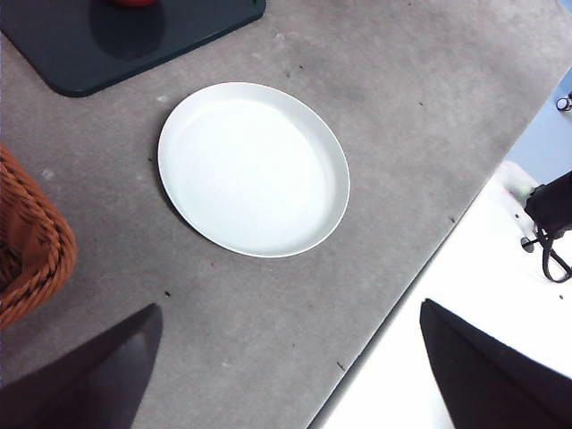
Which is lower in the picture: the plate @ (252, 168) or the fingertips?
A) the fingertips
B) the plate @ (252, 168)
A) the fingertips
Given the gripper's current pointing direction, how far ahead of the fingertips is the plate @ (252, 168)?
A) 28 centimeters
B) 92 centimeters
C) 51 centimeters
A) 28 centimeters
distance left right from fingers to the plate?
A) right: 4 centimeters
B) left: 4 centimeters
B) left: 4 centimeters
